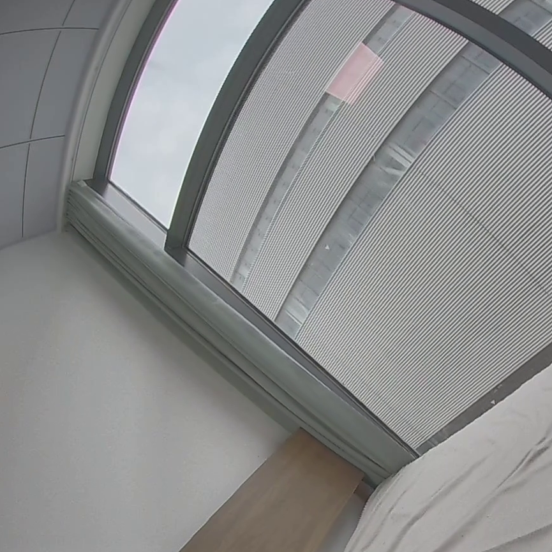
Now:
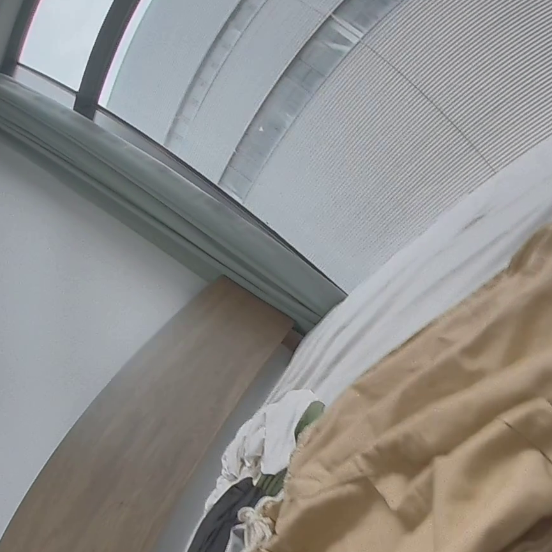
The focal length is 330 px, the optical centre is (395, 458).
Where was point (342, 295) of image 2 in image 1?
[409, 457]
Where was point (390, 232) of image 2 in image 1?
[455, 406]
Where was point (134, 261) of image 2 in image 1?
[222, 409]
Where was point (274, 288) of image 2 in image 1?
[348, 446]
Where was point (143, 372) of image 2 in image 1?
[230, 524]
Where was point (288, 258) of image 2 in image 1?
[362, 422]
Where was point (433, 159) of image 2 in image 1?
[495, 343]
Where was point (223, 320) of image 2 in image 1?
[301, 474]
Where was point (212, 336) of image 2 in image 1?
[292, 490]
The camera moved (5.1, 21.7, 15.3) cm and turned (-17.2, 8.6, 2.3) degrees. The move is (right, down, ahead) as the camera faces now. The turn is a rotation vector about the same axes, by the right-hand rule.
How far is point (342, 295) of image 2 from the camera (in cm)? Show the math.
In image 1: (409, 457)
Lens distortion: too large to triangulate
Estimated depth ≈ 123.9 cm
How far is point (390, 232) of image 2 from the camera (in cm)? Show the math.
In image 1: (455, 406)
Lens distortion: too large to triangulate
Estimated depth ≈ 104.2 cm
